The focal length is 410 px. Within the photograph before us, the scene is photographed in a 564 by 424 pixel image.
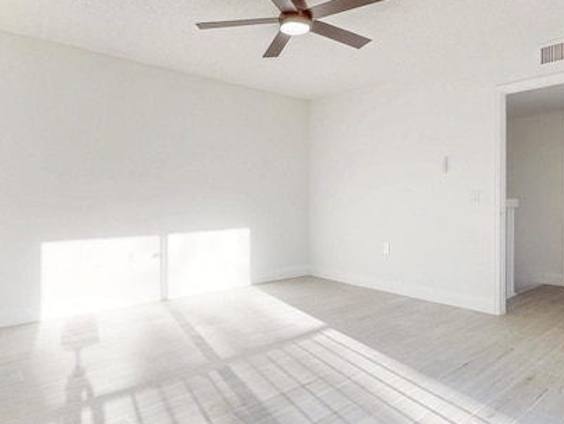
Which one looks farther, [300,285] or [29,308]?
[300,285]

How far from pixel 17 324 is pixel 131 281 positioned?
3.26 feet

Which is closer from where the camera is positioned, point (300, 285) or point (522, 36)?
point (522, 36)

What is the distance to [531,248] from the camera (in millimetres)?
5206

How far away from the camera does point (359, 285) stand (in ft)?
16.5

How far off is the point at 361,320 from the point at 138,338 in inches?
73.8

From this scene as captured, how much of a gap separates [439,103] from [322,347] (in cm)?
276

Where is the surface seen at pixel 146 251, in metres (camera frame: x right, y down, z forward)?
(-1.40, 0.41, 4.35)

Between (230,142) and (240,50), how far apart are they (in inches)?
52.2

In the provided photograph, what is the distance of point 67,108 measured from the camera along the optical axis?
382cm

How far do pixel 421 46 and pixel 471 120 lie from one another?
886 millimetres

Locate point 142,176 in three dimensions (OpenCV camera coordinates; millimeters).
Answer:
(-1426, -373, 4267)

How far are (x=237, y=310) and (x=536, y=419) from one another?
105 inches

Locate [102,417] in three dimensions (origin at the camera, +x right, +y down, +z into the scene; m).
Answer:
(-0.90, 1.04, 2.15)

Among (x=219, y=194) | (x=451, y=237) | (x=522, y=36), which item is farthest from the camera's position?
(x=219, y=194)

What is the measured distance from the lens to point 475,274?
3.88m

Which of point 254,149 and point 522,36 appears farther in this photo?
point 254,149

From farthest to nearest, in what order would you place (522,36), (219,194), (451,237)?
(219,194)
(451,237)
(522,36)

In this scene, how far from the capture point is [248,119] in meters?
5.08

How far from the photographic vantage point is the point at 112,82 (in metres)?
4.04

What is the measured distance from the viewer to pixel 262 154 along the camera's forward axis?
5230mm

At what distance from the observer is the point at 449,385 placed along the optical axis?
236 centimetres

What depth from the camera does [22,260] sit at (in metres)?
3.66
